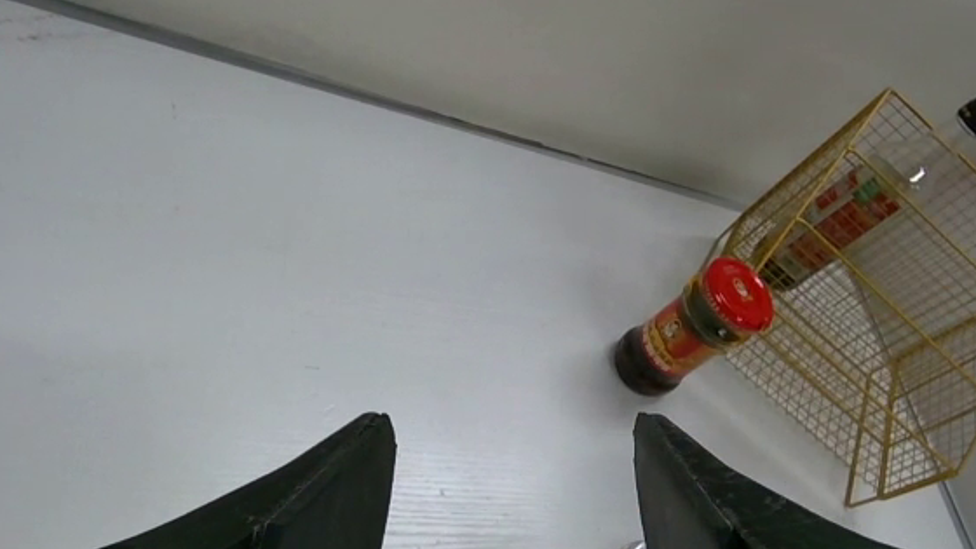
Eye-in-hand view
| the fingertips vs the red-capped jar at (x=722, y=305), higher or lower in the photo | Lower. |
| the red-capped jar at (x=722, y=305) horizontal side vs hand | Right. |
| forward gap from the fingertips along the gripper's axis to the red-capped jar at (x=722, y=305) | 26.2 centimetres. |
